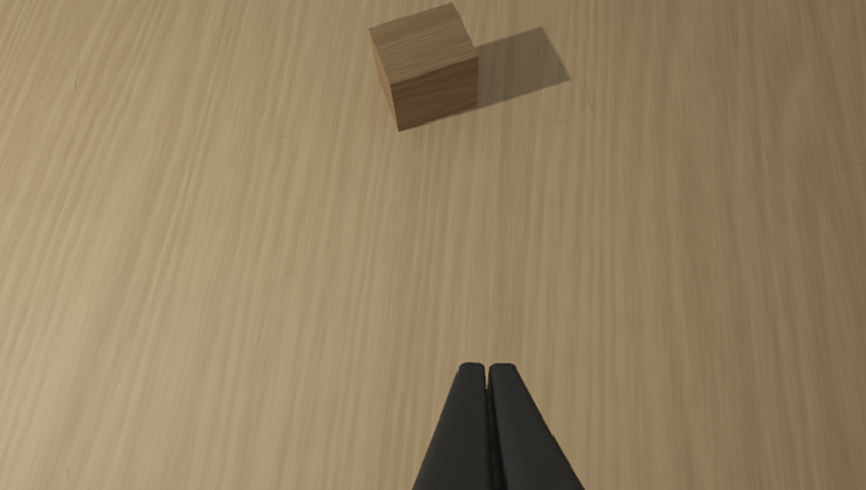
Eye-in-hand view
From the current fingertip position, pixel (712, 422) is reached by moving 132mm to the right, 157mm down and 135mm forward.
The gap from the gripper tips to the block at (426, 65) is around 265mm.
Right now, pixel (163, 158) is 339mm from the gripper tips.
